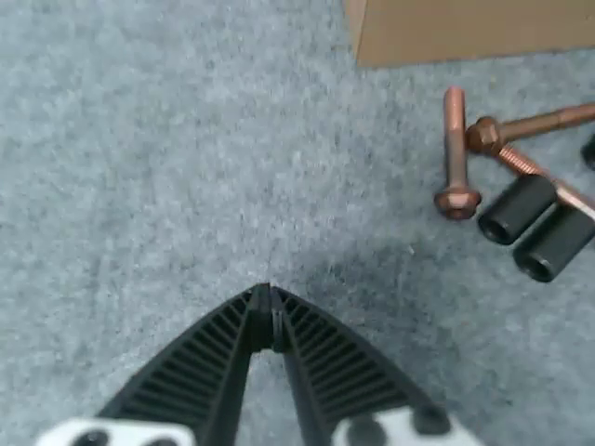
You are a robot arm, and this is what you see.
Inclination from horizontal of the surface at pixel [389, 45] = 84°
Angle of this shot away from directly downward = 20°
